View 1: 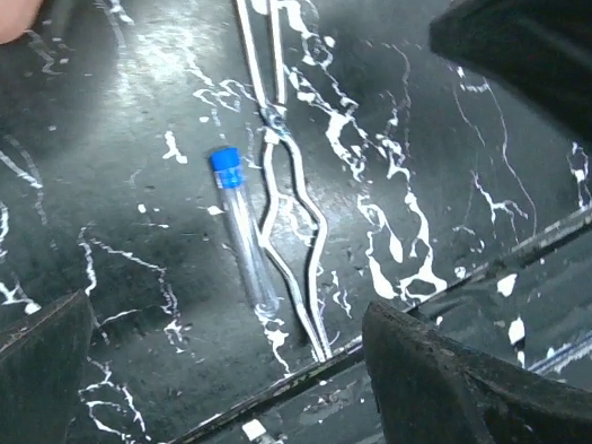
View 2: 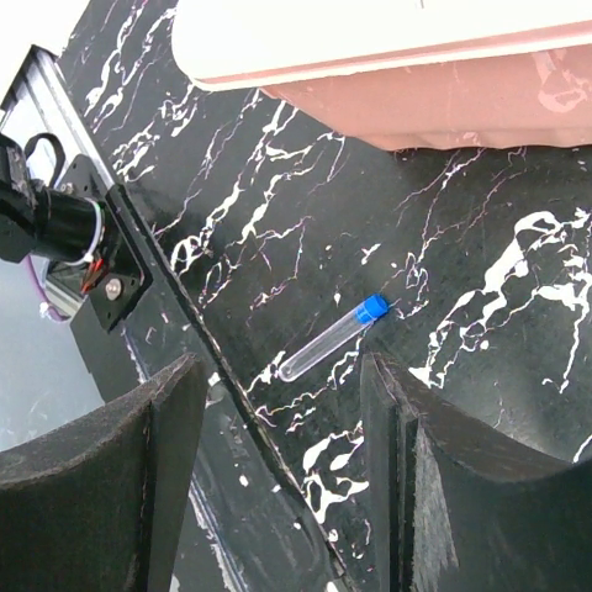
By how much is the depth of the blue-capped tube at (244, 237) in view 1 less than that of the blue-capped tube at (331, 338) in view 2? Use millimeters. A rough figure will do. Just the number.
92

